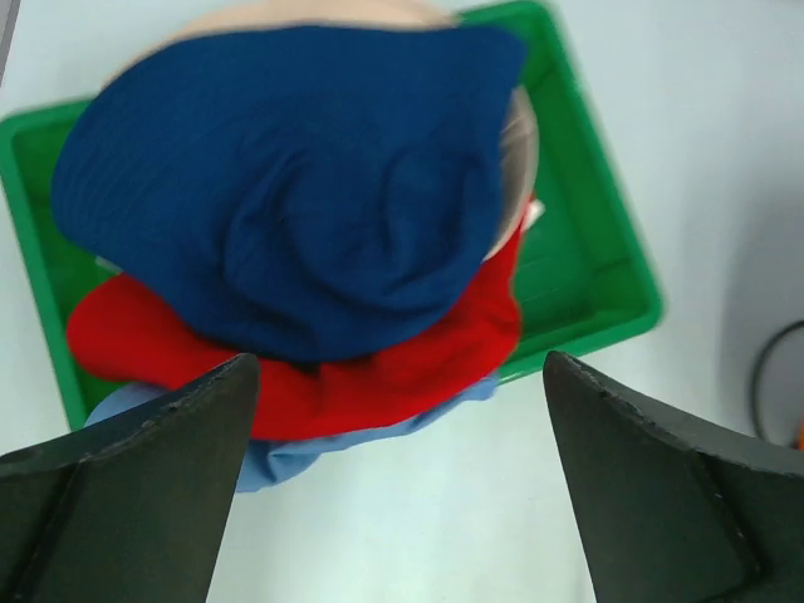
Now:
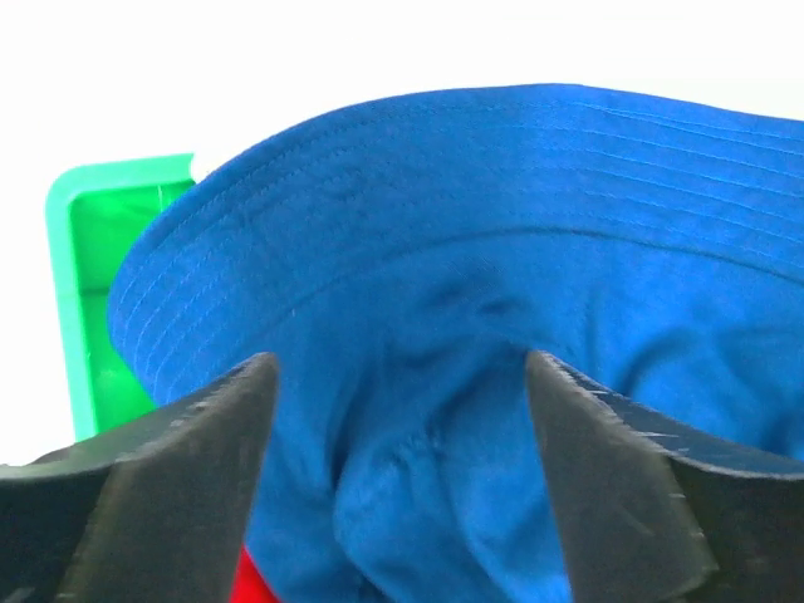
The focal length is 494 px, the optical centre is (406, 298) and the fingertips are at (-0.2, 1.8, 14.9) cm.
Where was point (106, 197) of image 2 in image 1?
[38, 132]
